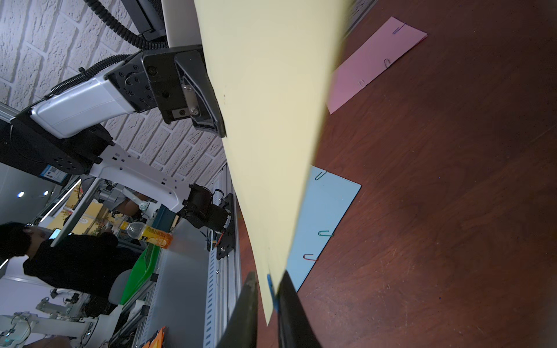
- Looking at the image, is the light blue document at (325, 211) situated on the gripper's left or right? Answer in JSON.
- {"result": "right"}
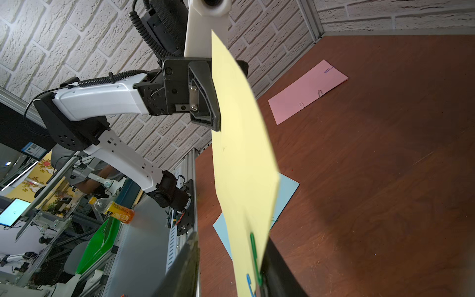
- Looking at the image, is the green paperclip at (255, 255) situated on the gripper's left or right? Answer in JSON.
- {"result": "right"}
